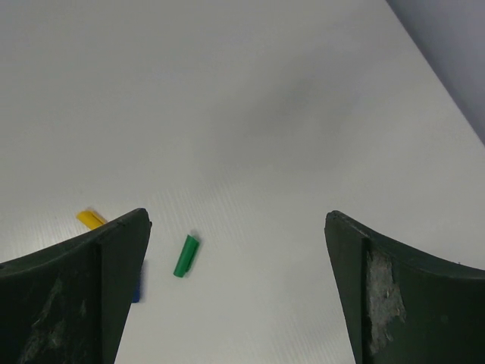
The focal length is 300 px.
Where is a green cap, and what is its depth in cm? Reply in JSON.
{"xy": [191, 246], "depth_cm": 30.1}
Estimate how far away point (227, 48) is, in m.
0.363
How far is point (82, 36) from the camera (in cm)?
37.6
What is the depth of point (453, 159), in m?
0.321
